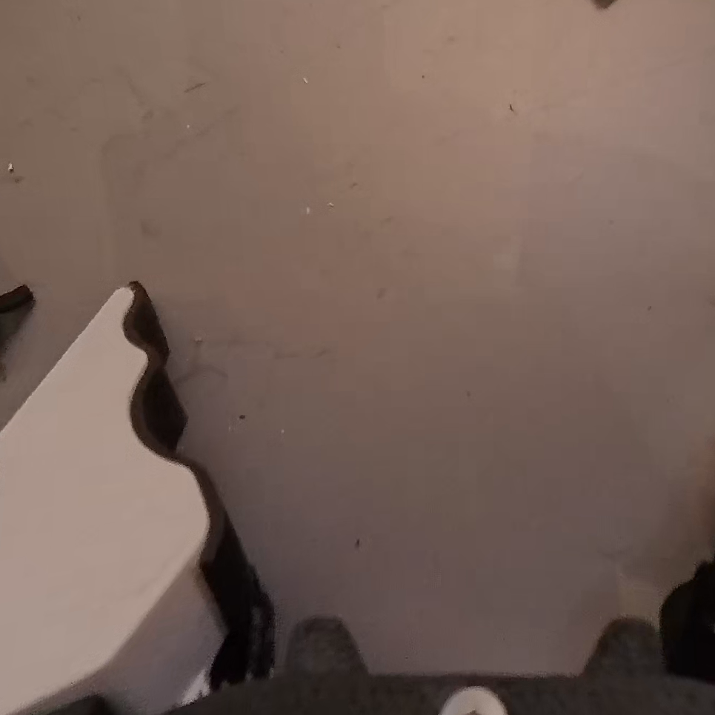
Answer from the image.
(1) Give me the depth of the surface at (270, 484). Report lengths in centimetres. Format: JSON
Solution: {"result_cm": 14}
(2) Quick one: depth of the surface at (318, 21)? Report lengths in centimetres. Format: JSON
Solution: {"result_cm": 15}
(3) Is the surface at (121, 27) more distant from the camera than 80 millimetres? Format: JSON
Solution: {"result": true}
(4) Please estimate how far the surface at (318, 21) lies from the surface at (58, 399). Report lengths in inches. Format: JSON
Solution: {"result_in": 4}
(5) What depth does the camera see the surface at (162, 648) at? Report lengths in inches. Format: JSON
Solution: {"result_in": 3}
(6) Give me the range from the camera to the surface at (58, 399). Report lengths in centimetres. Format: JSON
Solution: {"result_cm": 10}
